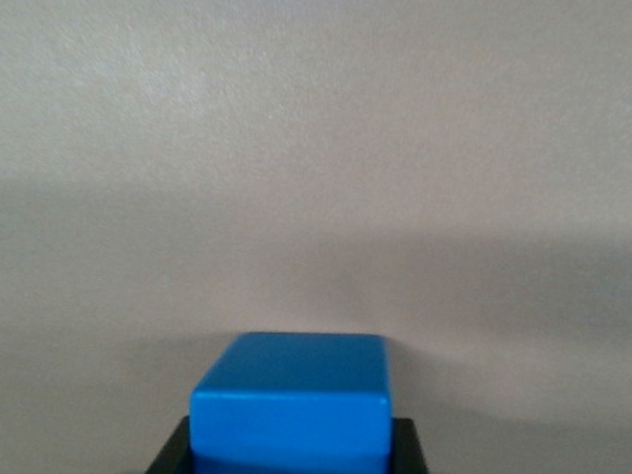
the surface at x=291, y=253 depth	17.3 centimetres
the surface at x=607, y=10-to-surface at x=57, y=313 depth gap	3.2 centimetres
the surface at x=487, y=21 depth (from camera)	15.8 centimetres
sensor-to-surface at x=511, y=408 distance	17.0 centimetres
the surface at x=142, y=108 camera distance	17.3 centimetres
range to the surface at x=191, y=214	17.5 centimetres
